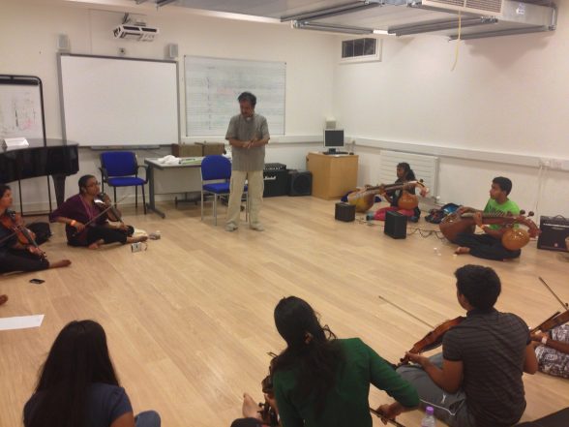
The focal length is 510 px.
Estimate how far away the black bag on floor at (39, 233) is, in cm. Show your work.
Opposite edges: (34, 221), (46, 242)
Real size ~ 24.6 cm
Size in pixels = sqrt((46 - 34)**2 + (242 - 221)**2) = 24 px
Depth = focal length * real size / size in pixels = 510 * 24.6 / 24 = 522.8 cm
